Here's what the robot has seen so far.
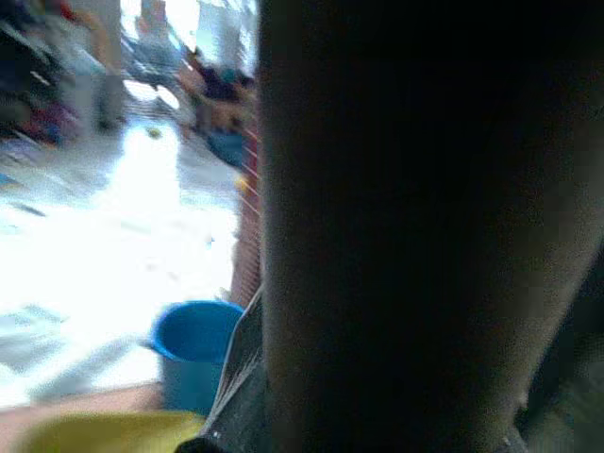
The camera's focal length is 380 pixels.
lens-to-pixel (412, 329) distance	69 millimeters
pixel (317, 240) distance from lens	66 millimeters
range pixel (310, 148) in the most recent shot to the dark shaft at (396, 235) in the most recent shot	20 millimeters
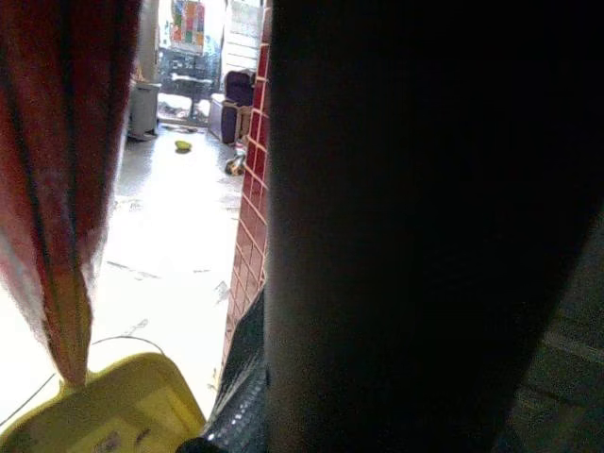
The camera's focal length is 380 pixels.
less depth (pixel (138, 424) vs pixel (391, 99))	pixel (391, 99)
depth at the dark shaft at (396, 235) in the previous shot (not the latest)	62 millimeters
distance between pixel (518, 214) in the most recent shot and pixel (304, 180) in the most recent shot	36 millimeters
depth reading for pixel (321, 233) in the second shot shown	70 millimeters
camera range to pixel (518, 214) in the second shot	63 millimeters
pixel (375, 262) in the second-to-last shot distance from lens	65 millimeters
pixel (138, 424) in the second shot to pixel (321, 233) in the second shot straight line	615 millimeters
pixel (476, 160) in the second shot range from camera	61 millimeters
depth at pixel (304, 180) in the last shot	69 millimeters
